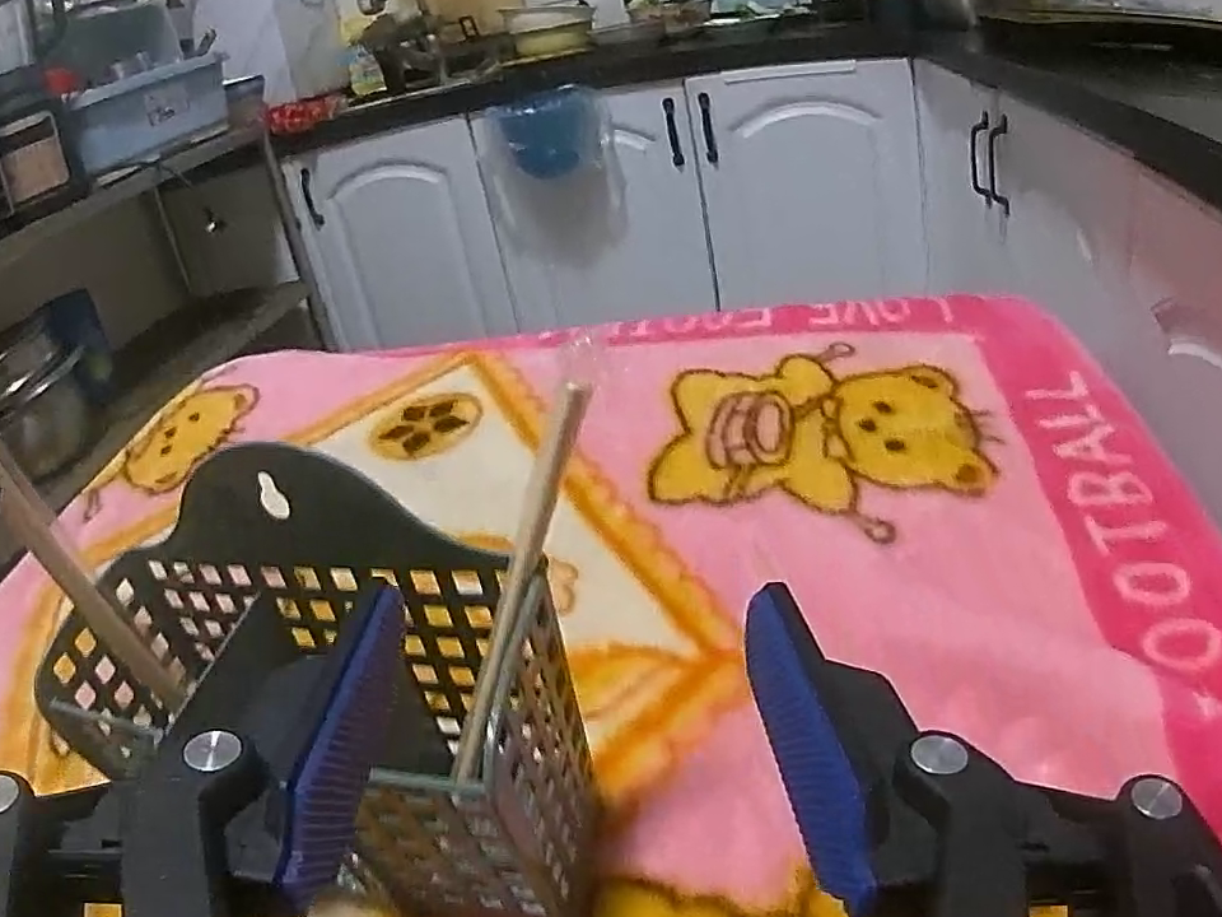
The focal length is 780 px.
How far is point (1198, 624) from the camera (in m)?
0.260
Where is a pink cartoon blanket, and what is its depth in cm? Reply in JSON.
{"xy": [974, 522], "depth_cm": 36.3}
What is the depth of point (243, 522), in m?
0.244
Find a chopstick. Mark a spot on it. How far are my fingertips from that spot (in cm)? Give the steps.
Where the fingertips would meet: at (581, 622), depth ≈ 12.9 cm
Chopstick: at (542, 493), depth ≈ 21.2 cm
Forward = object depth - fingertip depth = 21.2 - 12.9 = 8.3 cm
Right of the fingertips ≈ -1.0 cm
Down from the fingertips ≈ -1.3 cm
Distance = √(forward² + right² + down²) = √(8.3² + (-1.0)² + (-1.3)²) = 8.5 cm
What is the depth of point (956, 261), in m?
1.134
